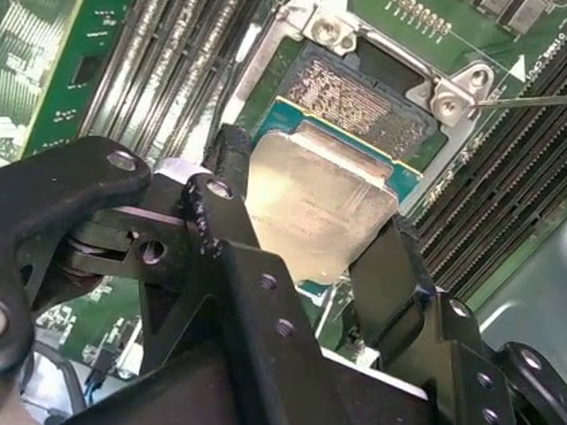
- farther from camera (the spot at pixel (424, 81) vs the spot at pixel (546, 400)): the spot at pixel (424, 81)
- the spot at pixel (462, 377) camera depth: 9.1 cm
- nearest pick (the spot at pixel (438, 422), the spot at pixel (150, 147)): the spot at pixel (438, 422)
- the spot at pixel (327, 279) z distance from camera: 15.9 cm
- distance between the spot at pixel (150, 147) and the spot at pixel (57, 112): 3.6 cm
